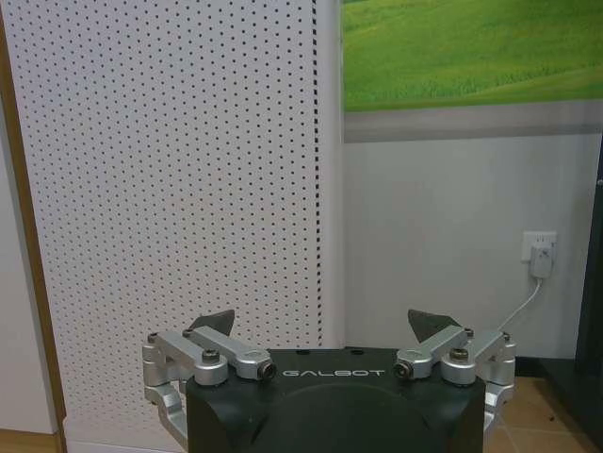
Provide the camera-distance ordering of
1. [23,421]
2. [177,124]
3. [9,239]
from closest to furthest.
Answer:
1. [177,124]
2. [9,239]
3. [23,421]

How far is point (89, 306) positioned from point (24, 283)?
163 millimetres

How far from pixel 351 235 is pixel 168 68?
2.244 feet

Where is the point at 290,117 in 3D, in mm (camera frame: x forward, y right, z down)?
(549, -19, -169)

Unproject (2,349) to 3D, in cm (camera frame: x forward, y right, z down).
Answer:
(76.3, -62.4, 24.4)

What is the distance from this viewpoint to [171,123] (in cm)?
58.0

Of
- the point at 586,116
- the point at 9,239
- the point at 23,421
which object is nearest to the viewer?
the point at 9,239

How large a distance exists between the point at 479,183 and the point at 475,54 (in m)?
0.332

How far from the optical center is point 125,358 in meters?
0.683

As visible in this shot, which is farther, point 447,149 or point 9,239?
point 447,149

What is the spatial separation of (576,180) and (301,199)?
821mm

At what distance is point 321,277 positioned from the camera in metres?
0.596

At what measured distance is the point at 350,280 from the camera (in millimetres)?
1108

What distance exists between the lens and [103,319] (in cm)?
67.5

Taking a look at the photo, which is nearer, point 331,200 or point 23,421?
point 331,200

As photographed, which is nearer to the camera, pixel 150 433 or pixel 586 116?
pixel 150 433

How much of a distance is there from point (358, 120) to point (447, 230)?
39.6cm

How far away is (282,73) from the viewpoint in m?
0.538

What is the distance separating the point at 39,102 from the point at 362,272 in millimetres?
862

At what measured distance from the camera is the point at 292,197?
1.873 feet

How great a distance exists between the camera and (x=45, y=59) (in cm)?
59.7

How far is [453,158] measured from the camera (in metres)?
1.005

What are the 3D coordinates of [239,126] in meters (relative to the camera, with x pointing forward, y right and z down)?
(0.563, -0.097, -0.159)
